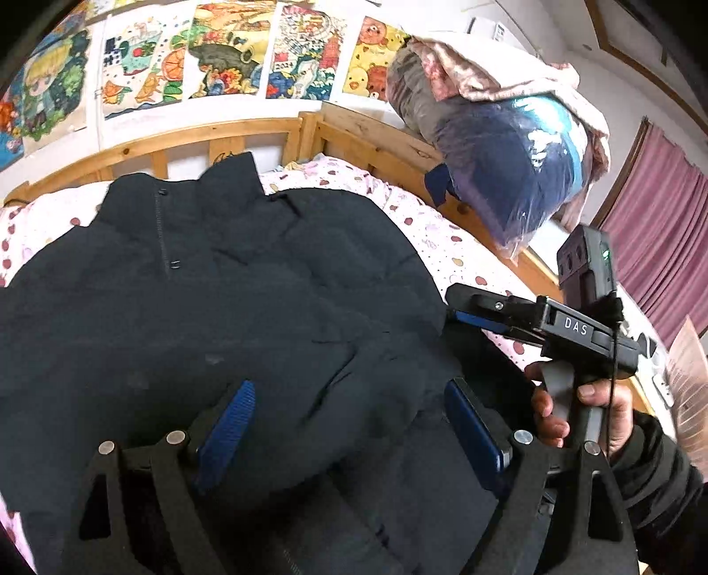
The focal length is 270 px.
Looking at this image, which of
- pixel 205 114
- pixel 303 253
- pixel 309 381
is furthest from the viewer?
pixel 205 114

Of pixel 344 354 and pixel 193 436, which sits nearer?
pixel 193 436

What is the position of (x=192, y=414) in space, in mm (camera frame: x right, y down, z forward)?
(-111, 75, 158)

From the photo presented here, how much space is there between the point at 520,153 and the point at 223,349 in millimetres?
459

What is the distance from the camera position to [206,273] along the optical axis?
23.4cm

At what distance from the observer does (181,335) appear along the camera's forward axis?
0.191 metres

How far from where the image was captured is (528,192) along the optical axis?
32.5 cm

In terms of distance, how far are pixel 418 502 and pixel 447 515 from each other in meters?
0.021

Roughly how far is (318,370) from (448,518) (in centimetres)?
14.2

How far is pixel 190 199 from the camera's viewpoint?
10.08 inches

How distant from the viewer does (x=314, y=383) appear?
0.195 meters

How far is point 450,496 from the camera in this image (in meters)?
0.132

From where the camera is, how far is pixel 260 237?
27.3 cm

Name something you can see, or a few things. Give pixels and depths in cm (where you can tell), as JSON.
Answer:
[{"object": "large black padded jacket", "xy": [212, 301], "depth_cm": 21.9}, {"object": "pink blanket", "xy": [509, 76]}, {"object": "pink curtain", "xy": [655, 230]}, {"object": "wooden rail", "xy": [247, 128], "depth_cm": 65.3}]

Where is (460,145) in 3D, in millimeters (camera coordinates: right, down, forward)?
(183, -269, 369)

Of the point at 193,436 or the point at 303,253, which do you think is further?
the point at 303,253

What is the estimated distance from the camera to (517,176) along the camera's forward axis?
12.71 inches

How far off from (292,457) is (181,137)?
32.65 inches
